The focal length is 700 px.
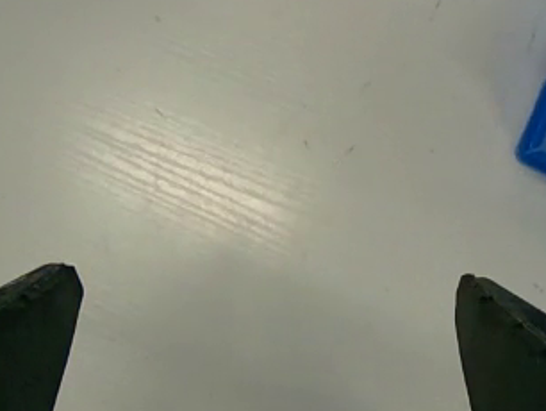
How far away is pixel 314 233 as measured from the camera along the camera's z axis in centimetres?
41.8

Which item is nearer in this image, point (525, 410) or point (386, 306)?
point (525, 410)

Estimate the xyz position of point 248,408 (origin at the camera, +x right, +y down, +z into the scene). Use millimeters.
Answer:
(-14, 119, 411)

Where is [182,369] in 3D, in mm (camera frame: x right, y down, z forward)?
(-52, 95, 410)

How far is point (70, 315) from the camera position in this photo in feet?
0.492

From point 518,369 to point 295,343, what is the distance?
0.313 meters

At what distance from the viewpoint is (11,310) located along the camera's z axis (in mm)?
119

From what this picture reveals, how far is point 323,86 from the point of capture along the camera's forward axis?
1.390ft

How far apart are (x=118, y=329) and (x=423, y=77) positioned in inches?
9.31

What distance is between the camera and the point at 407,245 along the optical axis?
42.1cm

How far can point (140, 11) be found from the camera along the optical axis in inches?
16.55

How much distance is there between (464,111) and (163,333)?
225 millimetres

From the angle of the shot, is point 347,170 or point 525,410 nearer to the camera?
point 525,410

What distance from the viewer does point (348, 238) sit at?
1.376 ft

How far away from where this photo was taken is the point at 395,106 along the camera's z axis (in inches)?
16.75

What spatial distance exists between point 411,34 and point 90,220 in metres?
0.223

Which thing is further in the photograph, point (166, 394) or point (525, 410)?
point (166, 394)

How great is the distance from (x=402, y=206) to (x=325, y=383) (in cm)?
11.5

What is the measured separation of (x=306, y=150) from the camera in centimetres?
42.1

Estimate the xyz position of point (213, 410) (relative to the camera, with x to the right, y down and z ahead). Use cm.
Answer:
(-3.5, 11.9, 41.0)
